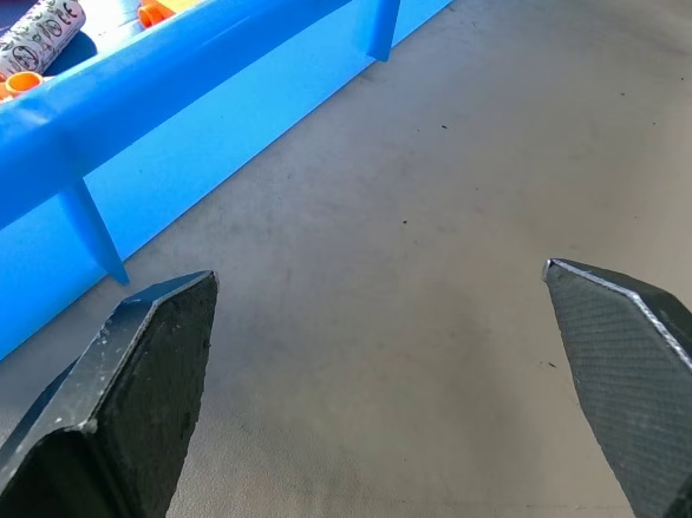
Would you say pixel [4, 174] lies more than 4 cm from where the camera is? -> Yes.
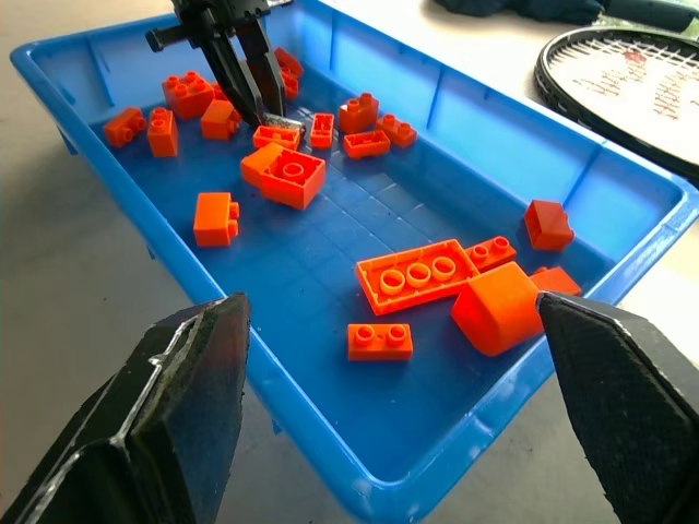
Would you say pixel [204, 150] lies more than 70 cm from where the camera is? -> No.
